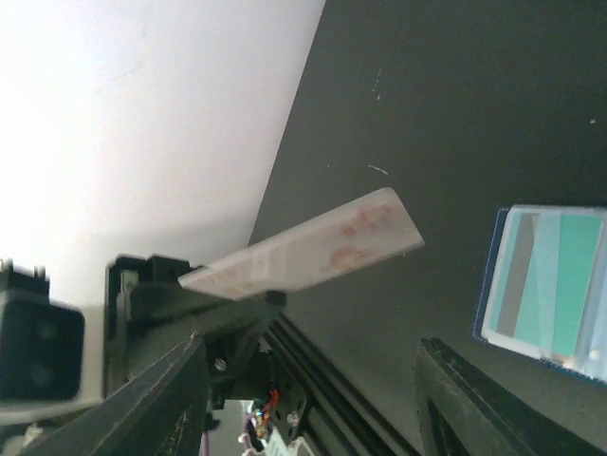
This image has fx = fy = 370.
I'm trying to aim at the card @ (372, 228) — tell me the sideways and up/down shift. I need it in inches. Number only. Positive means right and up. [0.8, 0.6]
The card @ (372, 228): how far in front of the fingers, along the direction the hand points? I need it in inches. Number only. 1.7
